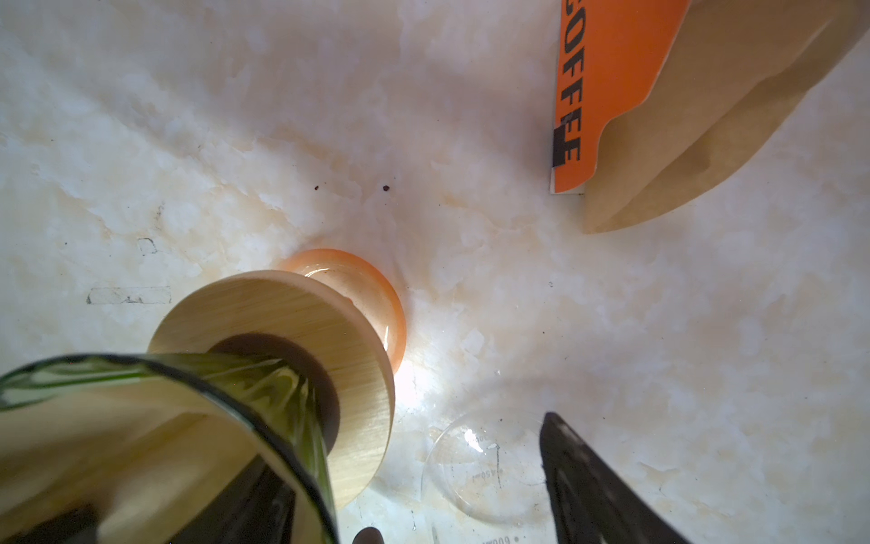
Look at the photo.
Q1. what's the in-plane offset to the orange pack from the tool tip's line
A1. 8.2 centimetres right, then 10.7 centimetres up

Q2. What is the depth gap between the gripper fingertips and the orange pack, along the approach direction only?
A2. 8.7 centimetres

